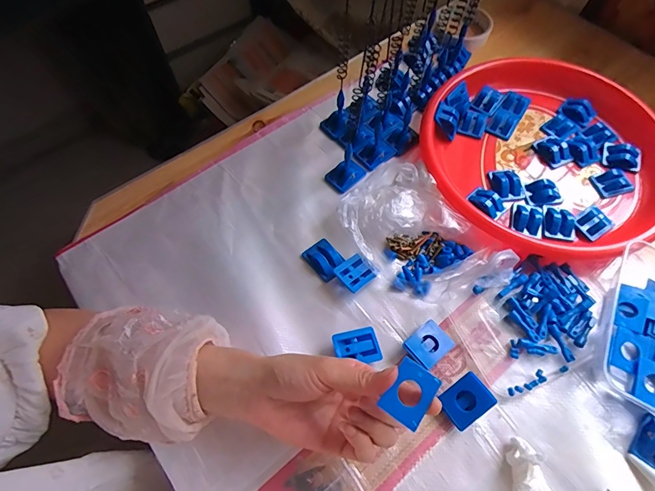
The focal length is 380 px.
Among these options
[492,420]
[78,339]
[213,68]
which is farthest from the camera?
[213,68]

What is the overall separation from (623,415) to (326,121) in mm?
460

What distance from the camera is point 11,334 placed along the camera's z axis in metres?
0.30

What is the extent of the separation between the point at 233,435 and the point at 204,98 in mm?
1086

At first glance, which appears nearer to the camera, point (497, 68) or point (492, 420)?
point (492, 420)

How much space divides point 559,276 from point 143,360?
1.363 feet

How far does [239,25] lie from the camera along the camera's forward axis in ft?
3.85

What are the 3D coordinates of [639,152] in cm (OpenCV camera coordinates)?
(39.7, -11.8, 48.4)

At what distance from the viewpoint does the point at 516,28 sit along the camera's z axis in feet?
2.06

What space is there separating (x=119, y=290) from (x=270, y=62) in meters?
0.99

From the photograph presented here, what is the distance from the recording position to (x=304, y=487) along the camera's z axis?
33.0 centimetres

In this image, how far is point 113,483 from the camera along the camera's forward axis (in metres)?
0.35

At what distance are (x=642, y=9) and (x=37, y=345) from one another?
35.58 inches

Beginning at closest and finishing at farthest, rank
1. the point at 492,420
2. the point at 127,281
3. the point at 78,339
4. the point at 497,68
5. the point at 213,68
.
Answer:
1. the point at 78,339
2. the point at 492,420
3. the point at 127,281
4. the point at 497,68
5. the point at 213,68

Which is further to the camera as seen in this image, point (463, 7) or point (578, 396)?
point (463, 7)

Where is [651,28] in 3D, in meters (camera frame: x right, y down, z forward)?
(0.508, -0.341, 0.597)

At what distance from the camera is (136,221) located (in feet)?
1.48

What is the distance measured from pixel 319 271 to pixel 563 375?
26.7cm

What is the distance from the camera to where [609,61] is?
1.919 ft

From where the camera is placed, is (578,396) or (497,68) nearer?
(578,396)

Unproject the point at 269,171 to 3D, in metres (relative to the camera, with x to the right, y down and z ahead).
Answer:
(-0.074, -0.095, 0.485)

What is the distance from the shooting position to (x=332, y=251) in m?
0.42

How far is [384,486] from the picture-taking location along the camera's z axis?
1.086 feet
